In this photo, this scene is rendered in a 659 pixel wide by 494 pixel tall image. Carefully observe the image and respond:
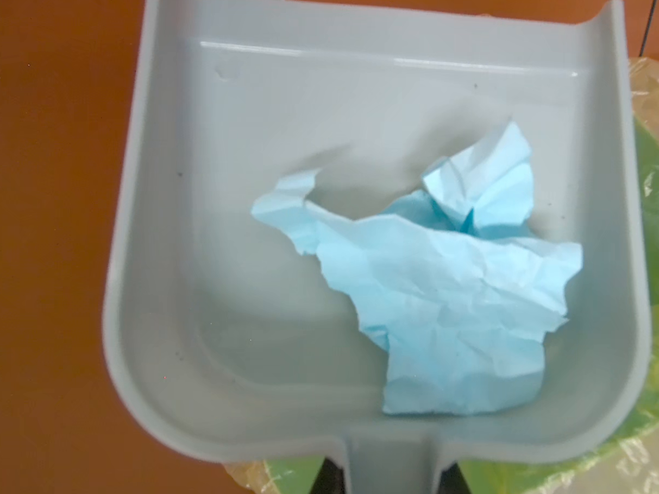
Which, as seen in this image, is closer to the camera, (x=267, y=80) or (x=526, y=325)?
(x=526, y=325)

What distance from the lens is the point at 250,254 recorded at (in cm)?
11.4

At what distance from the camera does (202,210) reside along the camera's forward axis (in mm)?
115

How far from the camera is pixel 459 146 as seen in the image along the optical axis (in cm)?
11.4

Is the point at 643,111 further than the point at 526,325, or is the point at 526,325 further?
the point at 643,111

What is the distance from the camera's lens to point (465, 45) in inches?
4.53

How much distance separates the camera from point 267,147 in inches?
4.62

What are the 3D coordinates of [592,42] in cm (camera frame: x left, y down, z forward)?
(-8.1, -5.9, 10.0)

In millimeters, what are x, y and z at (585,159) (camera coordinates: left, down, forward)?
(-78, -25, 100)

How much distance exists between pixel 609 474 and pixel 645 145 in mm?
118

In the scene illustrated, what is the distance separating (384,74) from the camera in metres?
0.118

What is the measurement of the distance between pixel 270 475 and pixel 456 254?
135mm

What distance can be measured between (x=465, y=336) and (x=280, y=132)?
0.261 feet

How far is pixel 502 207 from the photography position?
0.100m

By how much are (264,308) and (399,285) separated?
0.041 m

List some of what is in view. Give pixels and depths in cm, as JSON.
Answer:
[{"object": "pale blue scrap", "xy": [444, 292], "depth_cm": 9.6}, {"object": "dustpan", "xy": [275, 100], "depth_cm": 11.9}]

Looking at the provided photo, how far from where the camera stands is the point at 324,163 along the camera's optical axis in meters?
0.116

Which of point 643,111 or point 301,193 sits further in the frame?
point 643,111
